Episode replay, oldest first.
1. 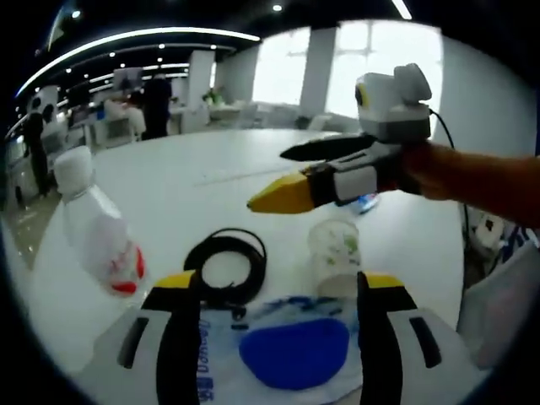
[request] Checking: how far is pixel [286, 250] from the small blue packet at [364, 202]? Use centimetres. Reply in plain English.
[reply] The distance of pixel [286, 250] from the small blue packet at [364, 202] is about 26.0 cm.
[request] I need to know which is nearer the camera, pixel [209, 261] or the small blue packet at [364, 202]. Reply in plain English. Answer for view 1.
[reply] Of the small blue packet at [364, 202] and pixel [209, 261], the one nearer the lens is pixel [209, 261].
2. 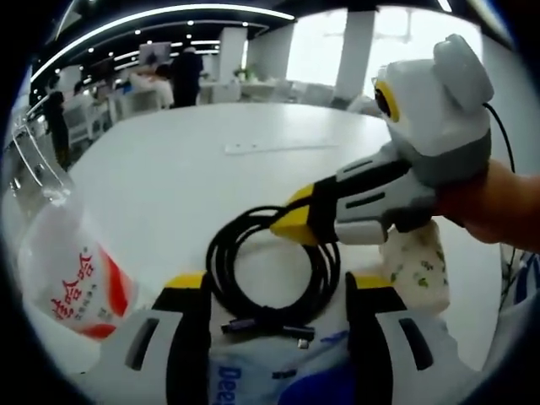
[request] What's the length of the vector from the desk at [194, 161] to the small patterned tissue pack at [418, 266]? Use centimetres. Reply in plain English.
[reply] A straight line from the desk at [194, 161] to the small patterned tissue pack at [418, 266] would be 33.6 cm long.
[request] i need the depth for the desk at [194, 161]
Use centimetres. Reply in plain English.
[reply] The distance between the lens and the desk at [194, 161] is 28.6 cm.
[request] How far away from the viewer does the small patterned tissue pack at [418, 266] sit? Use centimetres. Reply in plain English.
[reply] In camera coordinates, the small patterned tissue pack at [418, 266] has a depth of 9.9 cm.
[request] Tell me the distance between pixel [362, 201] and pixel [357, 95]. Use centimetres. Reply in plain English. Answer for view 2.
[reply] A string stretched from pixel [362, 201] to pixel [357, 95] would measure 301.8 cm.
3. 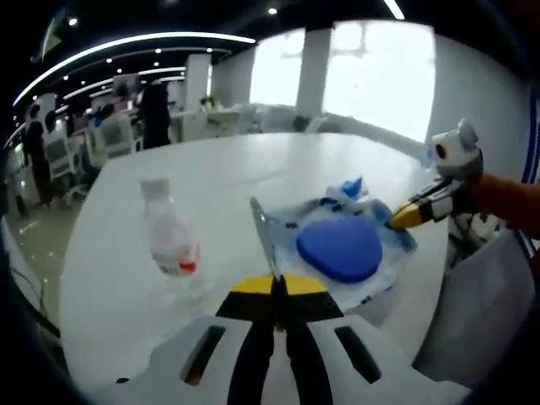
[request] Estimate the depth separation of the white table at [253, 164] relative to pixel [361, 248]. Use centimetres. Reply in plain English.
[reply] The additional distance from the camera to the white table at [253, 164], beyond pixel [361, 248], is 49.2 cm.
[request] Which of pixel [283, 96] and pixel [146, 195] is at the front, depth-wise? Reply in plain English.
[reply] Checking pixel [283, 96] against pixel [146, 195], the one with less depth is pixel [146, 195].
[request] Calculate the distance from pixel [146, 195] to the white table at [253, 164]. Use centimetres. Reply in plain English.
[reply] Taking depth into account, pixel [146, 195] and the white table at [253, 164] are 54.0 cm apart.
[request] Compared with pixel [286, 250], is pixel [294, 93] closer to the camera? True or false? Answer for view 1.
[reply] False
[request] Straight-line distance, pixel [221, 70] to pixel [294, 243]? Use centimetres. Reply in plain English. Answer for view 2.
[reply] distance from pixel [221, 70] to pixel [294, 243] is roughly 562.3 cm
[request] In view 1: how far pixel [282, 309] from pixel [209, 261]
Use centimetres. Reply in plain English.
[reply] The direct distance between pixel [282, 309] and pixel [209, 261] works out to 11.3 cm.
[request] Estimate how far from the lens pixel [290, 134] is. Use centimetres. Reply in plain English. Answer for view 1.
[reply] Pixel [290, 134] has a depth from the camera of 106.5 cm.
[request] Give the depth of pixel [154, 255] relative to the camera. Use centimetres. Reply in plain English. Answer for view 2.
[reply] Pixel [154, 255] appears at a camera distance of 14.0 cm.
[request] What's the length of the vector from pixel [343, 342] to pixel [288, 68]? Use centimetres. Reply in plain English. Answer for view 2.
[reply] The real-world distance between pixel [343, 342] and pixel [288, 68] is approximately 475.2 cm.
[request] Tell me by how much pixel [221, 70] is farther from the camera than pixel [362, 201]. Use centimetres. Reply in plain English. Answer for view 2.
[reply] The difference in camera distance, pixel [221, 70] minus pixel [362, 201], is 393.7 cm.
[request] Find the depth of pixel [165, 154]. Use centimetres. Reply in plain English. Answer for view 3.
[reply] Seen from the camera, pixel [165, 154] lies at a depth of 69.2 cm.
